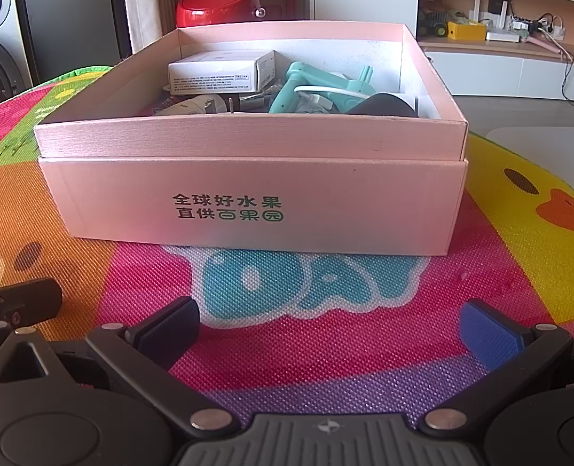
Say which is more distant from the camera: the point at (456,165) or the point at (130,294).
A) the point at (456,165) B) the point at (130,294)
B
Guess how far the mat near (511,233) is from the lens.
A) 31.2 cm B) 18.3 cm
B
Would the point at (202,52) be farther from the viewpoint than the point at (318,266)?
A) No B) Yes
B
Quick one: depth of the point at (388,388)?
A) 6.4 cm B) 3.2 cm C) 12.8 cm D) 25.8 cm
C
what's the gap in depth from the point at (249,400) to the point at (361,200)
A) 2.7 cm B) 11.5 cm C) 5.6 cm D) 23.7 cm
A
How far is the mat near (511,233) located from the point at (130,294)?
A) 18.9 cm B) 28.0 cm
A
